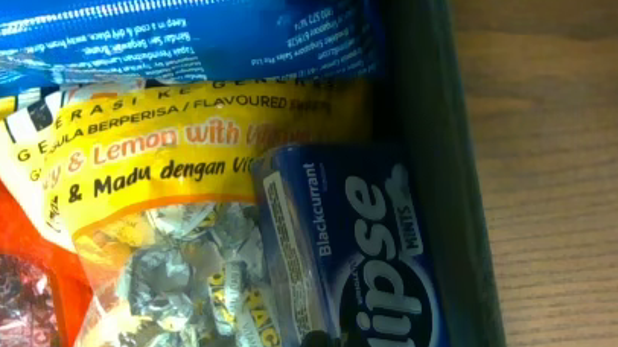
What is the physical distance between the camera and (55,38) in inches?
4.02

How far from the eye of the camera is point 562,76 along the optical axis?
0.513ft

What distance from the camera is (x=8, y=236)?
0.13 m

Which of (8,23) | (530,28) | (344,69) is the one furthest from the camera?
(530,28)

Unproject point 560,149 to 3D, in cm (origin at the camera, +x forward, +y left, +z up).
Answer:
(15.7, -8.2, 0.8)

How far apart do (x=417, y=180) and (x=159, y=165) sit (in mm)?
61

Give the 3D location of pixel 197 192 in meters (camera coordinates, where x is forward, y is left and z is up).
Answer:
(0.111, 0.025, -0.004)

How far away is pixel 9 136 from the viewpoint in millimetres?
125

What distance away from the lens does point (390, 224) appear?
11.4cm

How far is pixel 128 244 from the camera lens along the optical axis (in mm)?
111

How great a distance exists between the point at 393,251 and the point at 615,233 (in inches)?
3.63

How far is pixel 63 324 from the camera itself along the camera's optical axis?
0.13 metres

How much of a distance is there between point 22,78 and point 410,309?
102 millimetres

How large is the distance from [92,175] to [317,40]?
2.34 inches

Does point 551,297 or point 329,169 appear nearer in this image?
point 329,169

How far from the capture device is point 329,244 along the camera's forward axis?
0.350 ft

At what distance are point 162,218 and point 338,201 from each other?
0.129 ft

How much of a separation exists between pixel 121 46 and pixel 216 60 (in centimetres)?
2.0

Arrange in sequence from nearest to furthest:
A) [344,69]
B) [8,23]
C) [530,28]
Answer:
1. [8,23]
2. [344,69]
3. [530,28]

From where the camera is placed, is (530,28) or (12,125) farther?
(530,28)

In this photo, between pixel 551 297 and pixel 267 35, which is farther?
pixel 551 297

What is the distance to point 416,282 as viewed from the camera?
11.3 cm

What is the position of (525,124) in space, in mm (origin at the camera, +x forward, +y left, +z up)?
(157, -71, 16)
